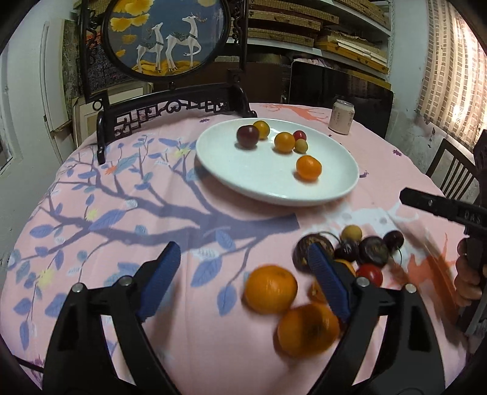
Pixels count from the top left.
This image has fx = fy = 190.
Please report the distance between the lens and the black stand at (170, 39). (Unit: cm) Roughly 28.3 cm.
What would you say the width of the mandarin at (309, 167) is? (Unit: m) Roughly 0.038 m.
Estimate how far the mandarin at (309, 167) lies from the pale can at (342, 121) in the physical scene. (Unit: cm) Roughly 30.3 cm.
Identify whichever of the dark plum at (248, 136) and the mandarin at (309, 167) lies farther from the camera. The dark plum.
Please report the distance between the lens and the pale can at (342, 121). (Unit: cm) Roughly 43.1 cm.
